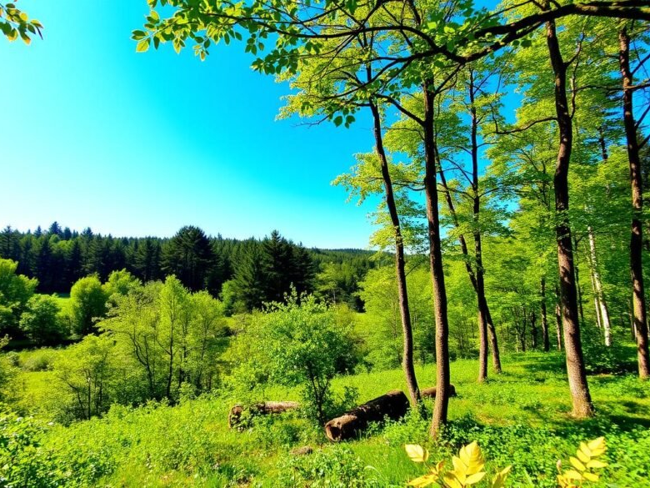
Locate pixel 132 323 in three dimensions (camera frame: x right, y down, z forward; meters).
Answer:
(-17.50, 7.14, 24.78)

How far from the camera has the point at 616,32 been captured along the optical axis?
10132 mm

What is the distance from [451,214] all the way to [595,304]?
19.6 meters

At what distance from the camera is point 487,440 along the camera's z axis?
6.36m

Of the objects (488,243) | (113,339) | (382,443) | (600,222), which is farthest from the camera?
(113,339)

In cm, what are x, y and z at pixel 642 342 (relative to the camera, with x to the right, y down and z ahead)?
(1057, 331, 1075)

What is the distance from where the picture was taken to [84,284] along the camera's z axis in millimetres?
49355

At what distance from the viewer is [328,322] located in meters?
11.0

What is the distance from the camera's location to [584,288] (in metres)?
23.2

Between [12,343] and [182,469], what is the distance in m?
59.8

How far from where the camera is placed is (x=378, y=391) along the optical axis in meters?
14.9

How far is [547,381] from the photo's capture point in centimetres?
1241

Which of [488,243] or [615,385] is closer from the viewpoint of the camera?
[615,385]

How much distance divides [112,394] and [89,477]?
23068 millimetres

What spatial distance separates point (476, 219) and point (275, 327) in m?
8.45

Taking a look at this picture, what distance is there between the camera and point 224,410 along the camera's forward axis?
13.5 m

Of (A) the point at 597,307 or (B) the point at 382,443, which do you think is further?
(A) the point at 597,307

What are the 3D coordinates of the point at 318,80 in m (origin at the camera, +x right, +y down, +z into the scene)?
(-0.12, -2.18, 3.88)

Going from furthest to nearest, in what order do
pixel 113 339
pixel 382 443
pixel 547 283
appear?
pixel 113 339 → pixel 547 283 → pixel 382 443

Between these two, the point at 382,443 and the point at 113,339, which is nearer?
the point at 382,443

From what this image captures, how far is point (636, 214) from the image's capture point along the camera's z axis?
9674 millimetres

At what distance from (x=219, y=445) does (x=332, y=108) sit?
1080cm

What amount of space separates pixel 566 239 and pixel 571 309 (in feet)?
6.39
